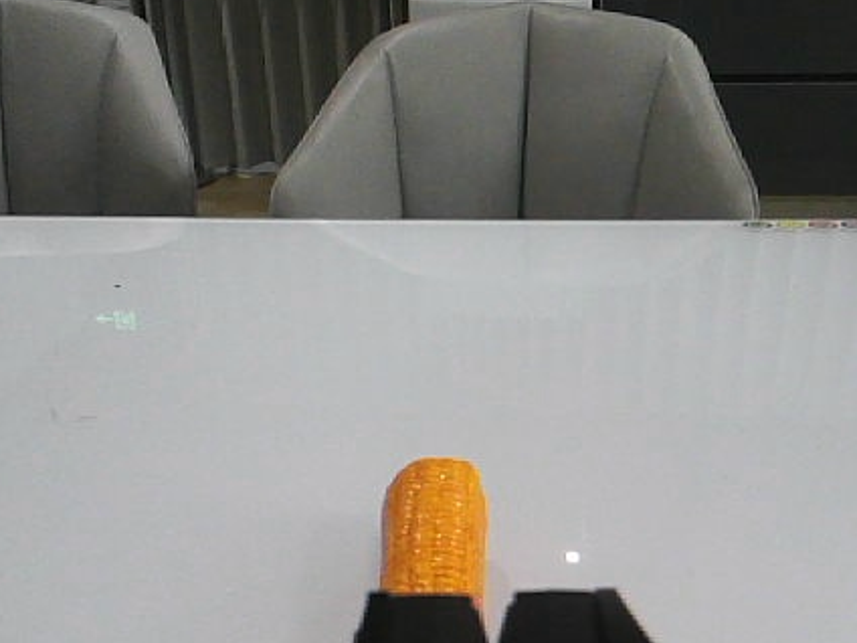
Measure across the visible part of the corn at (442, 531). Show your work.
Actual size ~ 4.1 cm
Edge pixels: (382, 529), (487, 533)
Size in the image = sqrt((487 - 382)**2 + (533 - 529)**2) = 105 px
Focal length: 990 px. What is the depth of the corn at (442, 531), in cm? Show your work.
Distance = focal length * actual size / size in the image = 990 * 4.1 / 105 = 38.7 cm
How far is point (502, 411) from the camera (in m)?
0.556
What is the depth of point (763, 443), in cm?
52.1
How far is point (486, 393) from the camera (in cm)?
57.7
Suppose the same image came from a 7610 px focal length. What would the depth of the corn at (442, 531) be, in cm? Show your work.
Distance = focal length * actual size / size in the image = 7610 * 4.1 / 105 = 297.2 cm
